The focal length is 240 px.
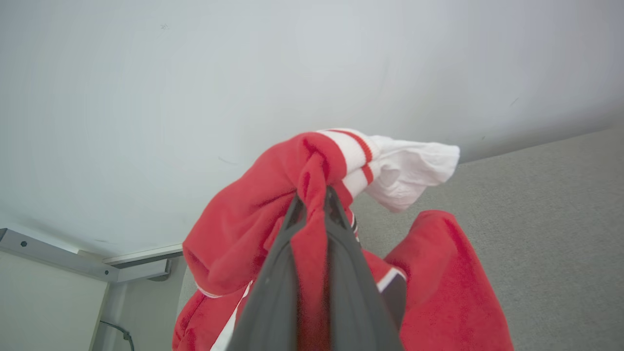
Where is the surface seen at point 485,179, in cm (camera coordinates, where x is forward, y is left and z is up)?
(32.5, -24.8, -1.4)

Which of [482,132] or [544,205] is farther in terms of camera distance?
[482,132]

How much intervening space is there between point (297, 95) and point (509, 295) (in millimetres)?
347

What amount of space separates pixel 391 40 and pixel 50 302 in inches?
31.50

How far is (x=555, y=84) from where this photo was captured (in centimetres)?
34.8

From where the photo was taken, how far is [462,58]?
312 mm

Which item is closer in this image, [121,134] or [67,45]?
[67,45]

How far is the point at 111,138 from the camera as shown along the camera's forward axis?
39.4 cm

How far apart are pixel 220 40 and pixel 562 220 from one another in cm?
46.4

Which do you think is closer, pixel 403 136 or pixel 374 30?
pixel 374 30

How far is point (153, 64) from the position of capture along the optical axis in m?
0.30

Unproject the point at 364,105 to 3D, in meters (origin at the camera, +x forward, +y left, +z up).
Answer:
(0.367, -0.087, 0.100)

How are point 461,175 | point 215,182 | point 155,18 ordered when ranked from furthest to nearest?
point 215,182 → point 461,175 → point 155,18

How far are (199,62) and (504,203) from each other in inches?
17.07

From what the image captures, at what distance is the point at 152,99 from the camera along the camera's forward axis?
34.0 centimetres

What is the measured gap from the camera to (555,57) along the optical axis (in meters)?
0.31

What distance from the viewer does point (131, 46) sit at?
279 mm

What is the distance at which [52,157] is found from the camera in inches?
16.20

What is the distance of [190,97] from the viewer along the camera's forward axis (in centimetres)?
34.1

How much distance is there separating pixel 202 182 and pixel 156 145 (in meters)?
0.12

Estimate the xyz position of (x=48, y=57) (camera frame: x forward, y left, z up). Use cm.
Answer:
(28.1, 33.2, 14.3)

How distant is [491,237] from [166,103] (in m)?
0.47

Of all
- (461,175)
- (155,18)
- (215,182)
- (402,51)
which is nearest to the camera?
(155,18)
